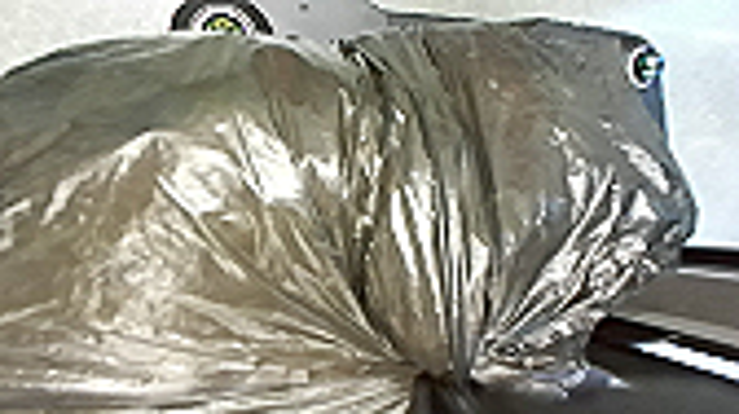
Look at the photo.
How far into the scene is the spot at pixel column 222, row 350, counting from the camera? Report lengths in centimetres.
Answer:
Maybe 12.0 centimetres.
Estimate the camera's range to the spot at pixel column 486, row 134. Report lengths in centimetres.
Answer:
13.4 centimetres, roughly.
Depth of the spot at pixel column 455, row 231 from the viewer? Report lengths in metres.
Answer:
That's 0.121 metres.
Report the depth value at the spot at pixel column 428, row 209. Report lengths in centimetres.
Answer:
Its depth is about 12.1 centimetres.
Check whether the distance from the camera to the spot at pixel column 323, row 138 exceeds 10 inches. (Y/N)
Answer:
N.
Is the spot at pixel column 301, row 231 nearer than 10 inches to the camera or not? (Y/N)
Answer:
Y.
